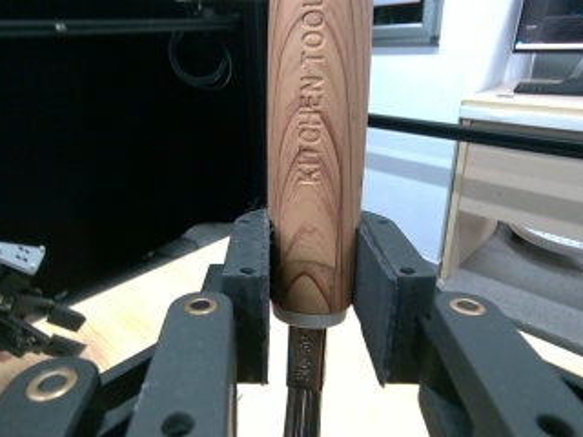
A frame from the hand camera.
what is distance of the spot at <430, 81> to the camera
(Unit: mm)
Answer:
1436 mm.
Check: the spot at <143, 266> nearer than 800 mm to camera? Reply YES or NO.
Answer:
NO.
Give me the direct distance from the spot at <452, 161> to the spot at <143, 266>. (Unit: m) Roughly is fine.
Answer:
1.36 m.
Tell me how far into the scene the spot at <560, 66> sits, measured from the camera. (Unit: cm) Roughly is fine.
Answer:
172 cm.
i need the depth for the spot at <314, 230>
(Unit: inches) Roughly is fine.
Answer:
4 in.
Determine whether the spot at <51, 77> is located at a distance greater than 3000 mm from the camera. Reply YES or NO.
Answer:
NO.
